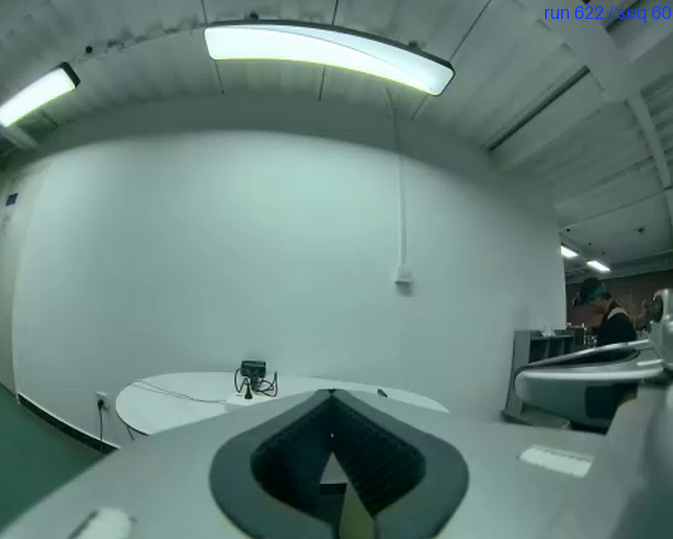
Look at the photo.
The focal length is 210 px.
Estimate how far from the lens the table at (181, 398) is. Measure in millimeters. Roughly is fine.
531
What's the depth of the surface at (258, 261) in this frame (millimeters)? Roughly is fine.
1050
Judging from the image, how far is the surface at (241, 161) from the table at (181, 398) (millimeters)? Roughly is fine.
1222
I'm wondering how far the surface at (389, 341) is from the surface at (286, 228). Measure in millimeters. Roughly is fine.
819
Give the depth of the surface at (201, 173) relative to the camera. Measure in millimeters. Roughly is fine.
1083
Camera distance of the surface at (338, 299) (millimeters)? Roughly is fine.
1084
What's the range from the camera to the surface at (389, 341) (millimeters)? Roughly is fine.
1089
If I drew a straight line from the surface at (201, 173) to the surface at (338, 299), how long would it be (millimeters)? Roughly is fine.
1085
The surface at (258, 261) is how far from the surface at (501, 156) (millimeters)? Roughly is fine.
2117
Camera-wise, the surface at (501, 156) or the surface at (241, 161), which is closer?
surface at (241, 161)
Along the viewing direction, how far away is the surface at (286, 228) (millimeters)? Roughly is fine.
1106
